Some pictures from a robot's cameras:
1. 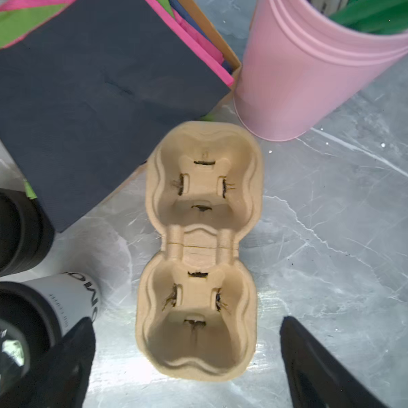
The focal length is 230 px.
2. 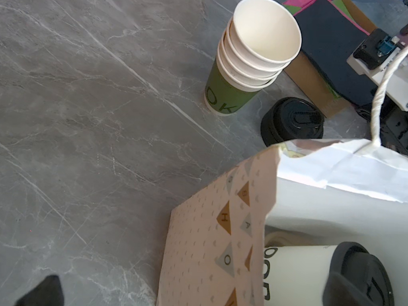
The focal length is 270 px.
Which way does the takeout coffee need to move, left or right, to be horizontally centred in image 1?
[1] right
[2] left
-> 1
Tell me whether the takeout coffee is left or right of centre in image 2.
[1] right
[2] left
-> 1
